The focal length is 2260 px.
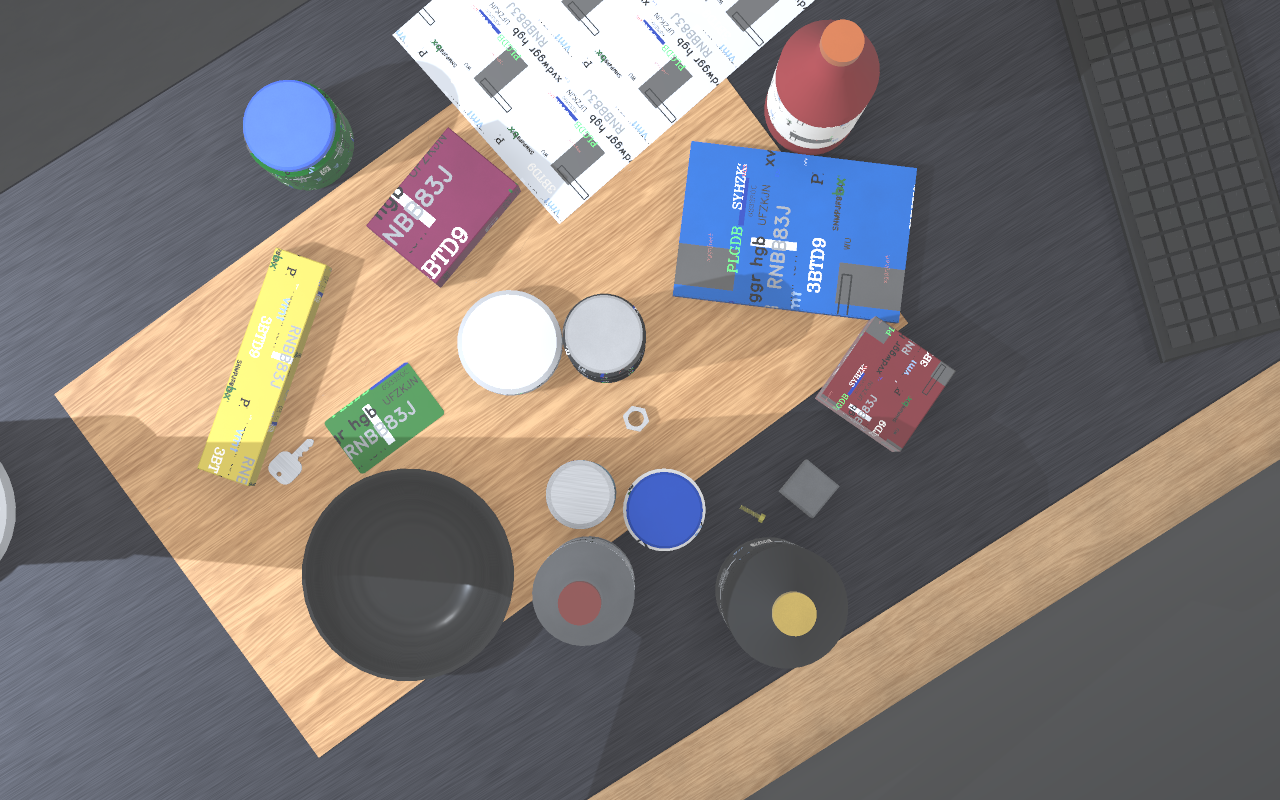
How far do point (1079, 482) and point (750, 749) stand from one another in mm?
877

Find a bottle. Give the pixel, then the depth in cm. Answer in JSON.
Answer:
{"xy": [584, 591], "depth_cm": 156.4}

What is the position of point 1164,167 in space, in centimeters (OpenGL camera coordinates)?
(43.1, 19.1, -186.1)

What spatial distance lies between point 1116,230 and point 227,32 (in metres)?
1.026

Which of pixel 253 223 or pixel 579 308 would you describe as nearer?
pixel 579 308

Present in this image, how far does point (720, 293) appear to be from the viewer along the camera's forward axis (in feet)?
6.098

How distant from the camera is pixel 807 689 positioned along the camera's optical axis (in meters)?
2.645

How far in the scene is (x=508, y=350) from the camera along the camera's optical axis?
1.836m

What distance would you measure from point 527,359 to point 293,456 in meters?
0.212

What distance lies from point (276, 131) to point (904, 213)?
0.513 m

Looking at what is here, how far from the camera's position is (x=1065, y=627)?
8.039 feet

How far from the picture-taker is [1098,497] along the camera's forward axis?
8.704 feet

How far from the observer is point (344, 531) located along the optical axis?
1.849 meters

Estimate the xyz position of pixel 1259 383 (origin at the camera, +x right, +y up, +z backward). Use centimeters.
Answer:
(72.8, 1.9, -265.7)

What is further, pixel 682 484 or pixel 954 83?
pixel 954 83

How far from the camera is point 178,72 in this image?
244.8 centimetres

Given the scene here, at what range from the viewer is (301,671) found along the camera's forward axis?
6.109ft
